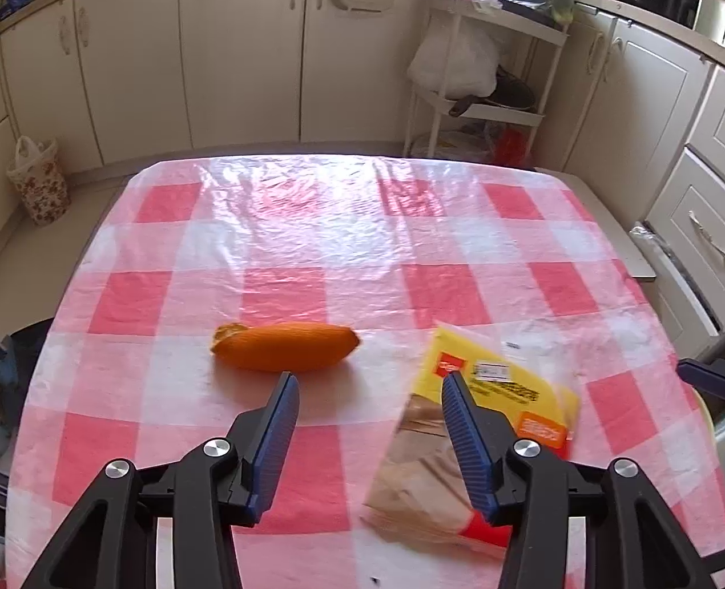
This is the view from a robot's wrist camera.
Prompt: Does the camera see the spot at (418, 449) at a greater distance than the spot at (231, 100)? Answer yes or no.
Response: No.

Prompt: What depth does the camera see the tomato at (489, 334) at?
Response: I can't spot any tomato.

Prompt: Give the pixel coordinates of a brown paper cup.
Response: I don't see the brown paper cup anywhere in the frame.

